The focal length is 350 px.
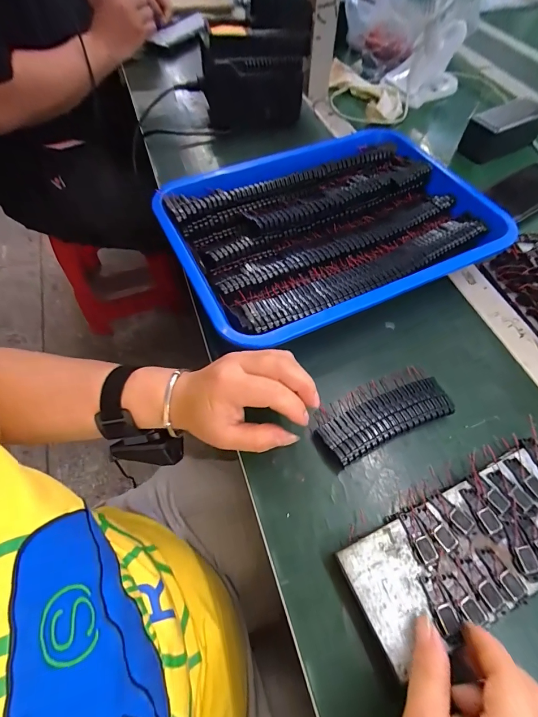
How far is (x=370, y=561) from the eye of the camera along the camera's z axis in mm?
243

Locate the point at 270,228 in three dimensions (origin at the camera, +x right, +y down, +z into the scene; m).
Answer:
(0.002, -0.144, 0.390)

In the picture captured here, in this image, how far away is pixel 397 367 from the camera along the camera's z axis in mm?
350

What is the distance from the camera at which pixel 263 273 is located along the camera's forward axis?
37.1cm

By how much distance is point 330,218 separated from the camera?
41.7 cm

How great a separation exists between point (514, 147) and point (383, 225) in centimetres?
34.1

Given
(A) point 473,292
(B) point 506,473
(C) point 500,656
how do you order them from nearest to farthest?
(C) point 500,656
(B) point 506,473
(A) point 473,292

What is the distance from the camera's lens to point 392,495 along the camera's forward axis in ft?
0.929

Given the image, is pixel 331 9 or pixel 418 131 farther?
pixel 418 131

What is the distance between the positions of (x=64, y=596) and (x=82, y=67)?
3.324 feet

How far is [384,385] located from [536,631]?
208mm

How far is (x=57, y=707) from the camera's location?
16.7 cm

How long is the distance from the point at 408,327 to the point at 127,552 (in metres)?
0.343

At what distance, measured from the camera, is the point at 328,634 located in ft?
0.785

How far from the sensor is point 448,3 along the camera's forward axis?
53.5 cm

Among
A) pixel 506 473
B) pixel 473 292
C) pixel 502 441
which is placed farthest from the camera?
pixel 473 292

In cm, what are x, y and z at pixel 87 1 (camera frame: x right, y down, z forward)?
(-43.8, -86.3, 86.5)

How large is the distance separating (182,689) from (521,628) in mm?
248

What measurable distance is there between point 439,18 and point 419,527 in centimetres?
73.8

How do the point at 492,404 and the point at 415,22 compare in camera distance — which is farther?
the point at 415,22

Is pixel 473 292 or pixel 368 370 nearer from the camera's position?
pixel 368 370

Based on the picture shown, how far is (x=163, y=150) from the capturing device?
62.5cm

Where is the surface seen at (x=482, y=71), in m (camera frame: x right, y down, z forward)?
(0.459, -0.614, 0.756)
